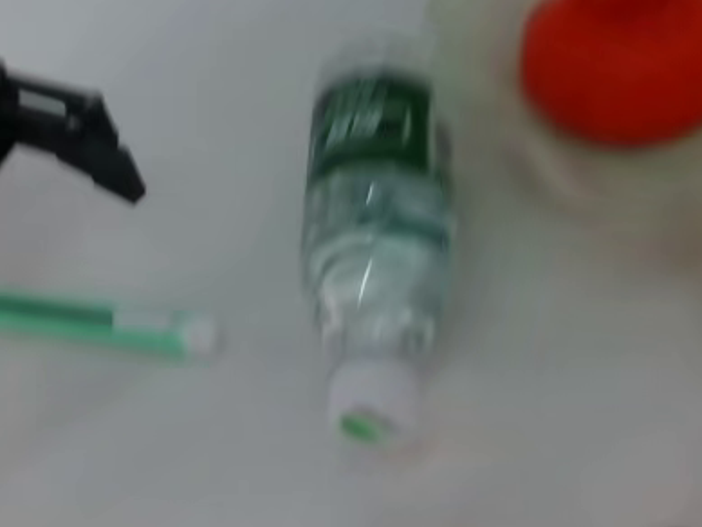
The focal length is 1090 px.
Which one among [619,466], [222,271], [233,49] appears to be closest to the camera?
[619,466]

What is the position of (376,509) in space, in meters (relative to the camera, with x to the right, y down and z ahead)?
(0.009, 0.086, 0.384)

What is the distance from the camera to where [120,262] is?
491mm

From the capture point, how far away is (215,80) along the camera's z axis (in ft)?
1.839

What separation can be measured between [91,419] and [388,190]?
15.3 cm

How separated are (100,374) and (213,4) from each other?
24.5 cm

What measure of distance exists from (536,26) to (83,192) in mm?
229

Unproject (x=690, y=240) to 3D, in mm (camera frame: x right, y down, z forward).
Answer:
(130, -9, 424)

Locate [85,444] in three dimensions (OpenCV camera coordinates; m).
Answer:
(-0.104, 0.071, 0.432)

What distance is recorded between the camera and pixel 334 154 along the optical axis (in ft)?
1.381

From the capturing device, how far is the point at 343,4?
0.575 m

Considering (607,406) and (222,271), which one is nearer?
(607,406)

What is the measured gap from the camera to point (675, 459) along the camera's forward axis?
0.370 m

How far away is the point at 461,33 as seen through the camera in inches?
18.36

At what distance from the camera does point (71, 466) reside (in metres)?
0.427

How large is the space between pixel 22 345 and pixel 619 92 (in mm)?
272

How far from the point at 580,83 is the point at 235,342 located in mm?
174

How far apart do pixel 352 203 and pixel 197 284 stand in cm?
10.3

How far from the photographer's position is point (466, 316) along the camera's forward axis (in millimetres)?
426

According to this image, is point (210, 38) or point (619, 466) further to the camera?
point (210, 38)

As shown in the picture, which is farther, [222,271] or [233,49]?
[233,49]

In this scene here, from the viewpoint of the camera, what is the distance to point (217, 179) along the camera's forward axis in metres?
0.511

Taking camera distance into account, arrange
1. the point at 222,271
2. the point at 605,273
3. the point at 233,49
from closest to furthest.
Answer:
1. the point at 605,273
2. the point at 222,271
3. the point at 233,49
